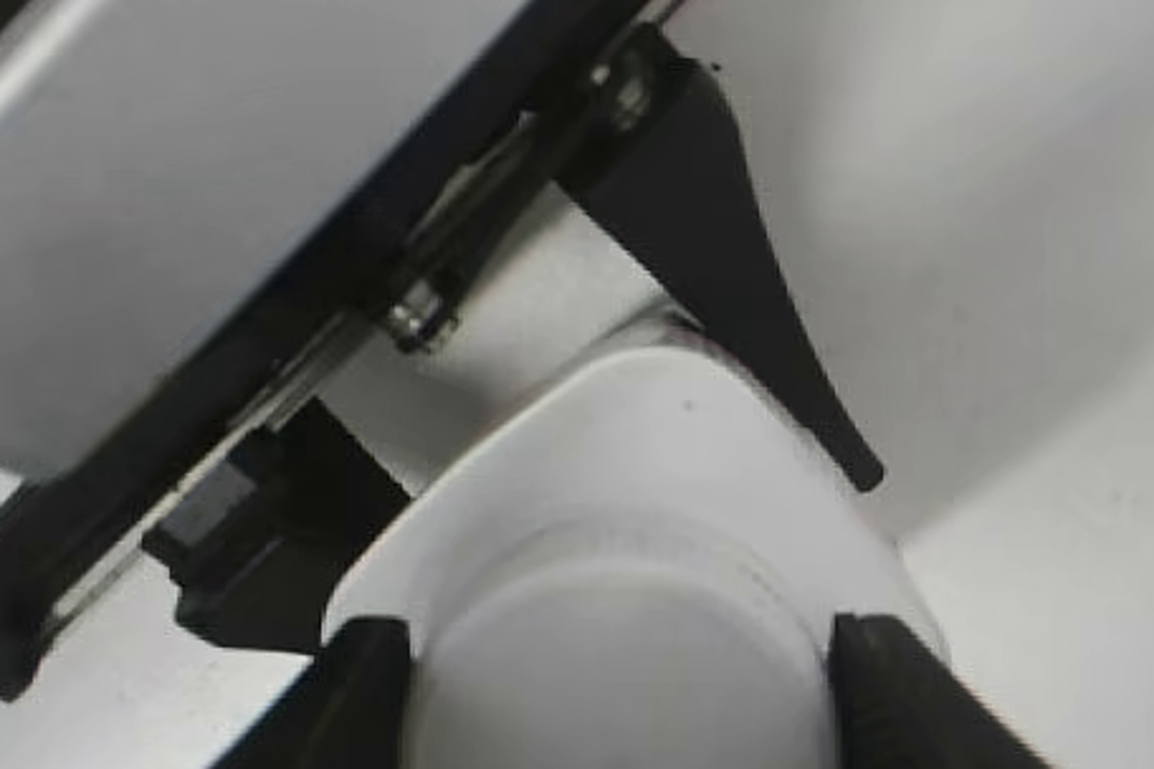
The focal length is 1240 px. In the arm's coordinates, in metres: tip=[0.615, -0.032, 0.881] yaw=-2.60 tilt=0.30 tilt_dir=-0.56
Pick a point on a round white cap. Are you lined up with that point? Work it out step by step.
Round white cap: pixel (616, 767)
Spot straight below the gripper: (624, 714)
Offset right in the image: about 0.002 m
Offset up in the image: about 0.003 m
Image right, in the arm's axes = (cos(yaw), sin(yaw)) = (cos(-2.60), sin(-2.60)) = (-0.857, -0.516)
Image up, in the arm's axes = (-sin(yaw), cos(yaw)) = (0.516, -0.857)
Move = offset right * image right + offset up * image up = 0.002 * (-0.857, -0.516) + 0.003 * (0.516, -0.857) = (0.000, -0.004) m
Target = tip + move = (0.615, -0.032) + (0.000, -0.004) = (0.615, -0.036) m
Distance to move = sqrt(0.000^2 + (-0.004)^2) = 0.004 m
Lined up (within 0.02 m)? 0.004 < 0.02, so yes
